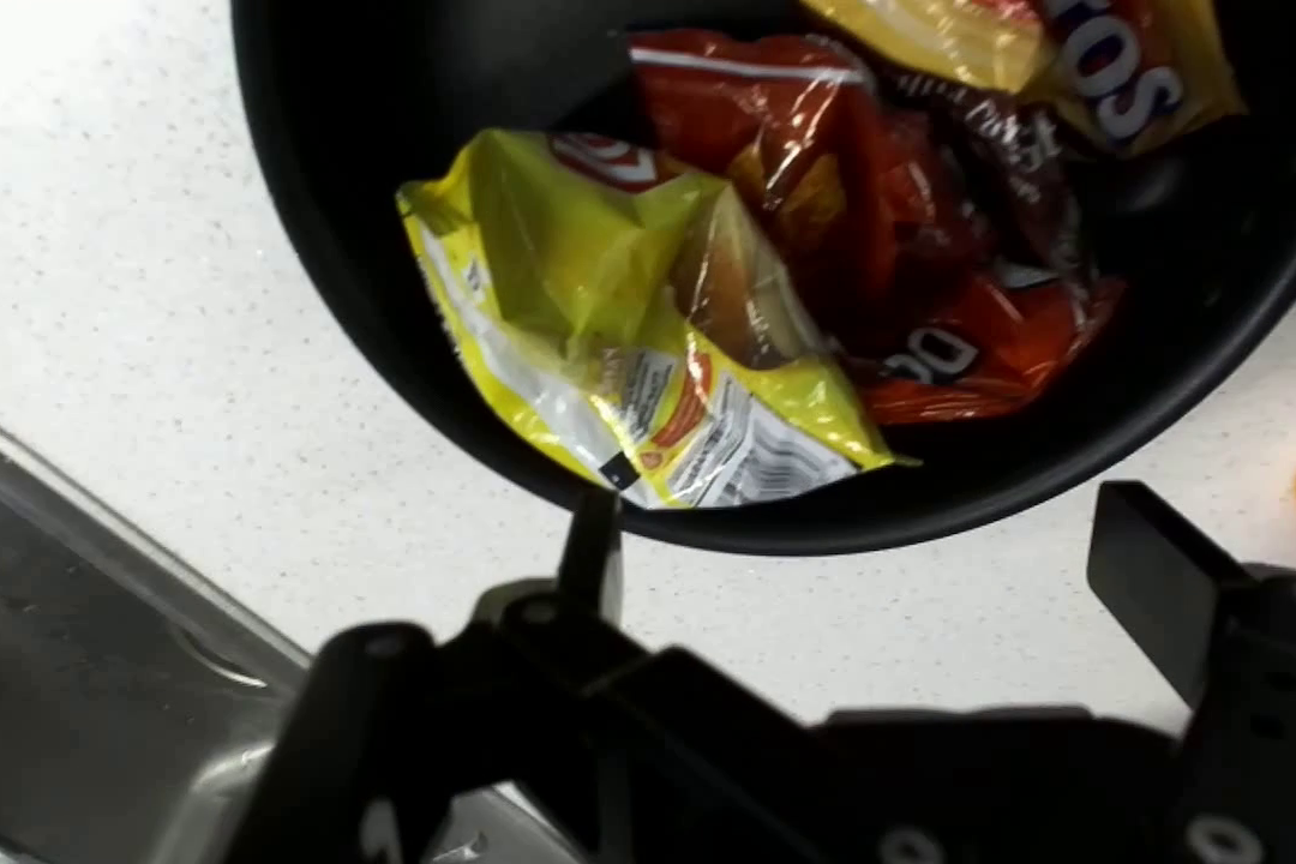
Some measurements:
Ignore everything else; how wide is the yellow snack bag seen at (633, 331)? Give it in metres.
0.082 m, roughly.
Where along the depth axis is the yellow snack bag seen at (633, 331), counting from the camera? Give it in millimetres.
Its depth is about 219 mm.
